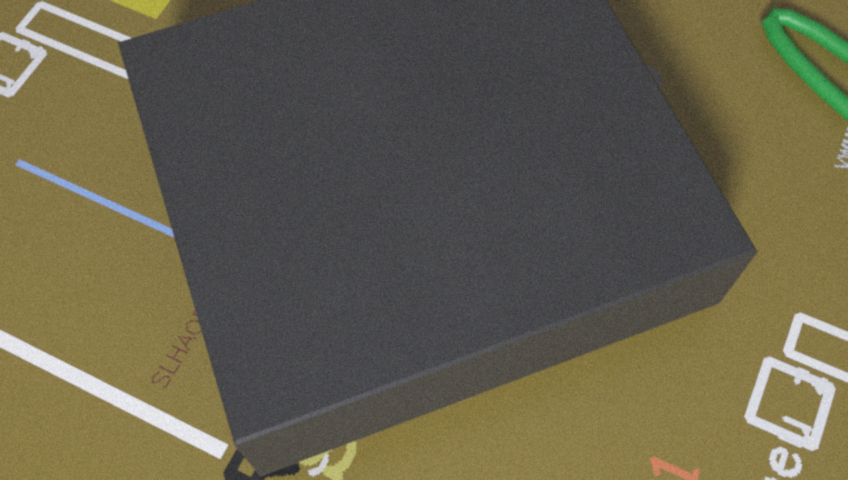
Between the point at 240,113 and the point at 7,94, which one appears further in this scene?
the point at 7,94

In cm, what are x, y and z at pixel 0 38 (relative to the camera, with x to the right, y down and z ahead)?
(-13.3, -6.3, 28.7)

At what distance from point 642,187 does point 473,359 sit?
0.060 metres

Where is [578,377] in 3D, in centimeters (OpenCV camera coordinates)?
(4.0, 3.6, 23.7)

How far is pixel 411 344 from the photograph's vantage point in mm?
206

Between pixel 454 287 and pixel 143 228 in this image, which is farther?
pixel 143 228

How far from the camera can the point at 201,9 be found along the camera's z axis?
0.291 metres

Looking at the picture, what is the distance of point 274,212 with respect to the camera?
0.221 metres

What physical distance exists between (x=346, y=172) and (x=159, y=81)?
2.24 inches

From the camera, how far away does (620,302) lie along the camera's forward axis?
21.0cm

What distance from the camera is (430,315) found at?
0.685ft

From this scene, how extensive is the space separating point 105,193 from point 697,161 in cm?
16.3

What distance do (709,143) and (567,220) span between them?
0.240 feet

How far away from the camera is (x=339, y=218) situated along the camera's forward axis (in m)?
0.220

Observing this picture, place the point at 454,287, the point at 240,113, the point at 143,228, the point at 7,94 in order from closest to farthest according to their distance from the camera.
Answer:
the point at 454,287 < the point at 240,113 < the point at 143,228 < the point at 7,94

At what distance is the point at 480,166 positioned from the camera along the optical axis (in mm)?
226

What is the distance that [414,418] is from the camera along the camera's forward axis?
23.2 centimetres

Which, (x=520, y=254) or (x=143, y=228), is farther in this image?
(x=143, y=228)

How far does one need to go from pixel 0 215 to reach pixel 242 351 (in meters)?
0.102

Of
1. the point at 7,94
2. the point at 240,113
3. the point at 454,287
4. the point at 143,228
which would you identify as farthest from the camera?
the point at 7,94

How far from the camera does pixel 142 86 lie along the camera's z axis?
23.7 cm

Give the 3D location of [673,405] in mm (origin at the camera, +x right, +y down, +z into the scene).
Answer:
(64, 42, 234)

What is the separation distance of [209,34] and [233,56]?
0.010 meters
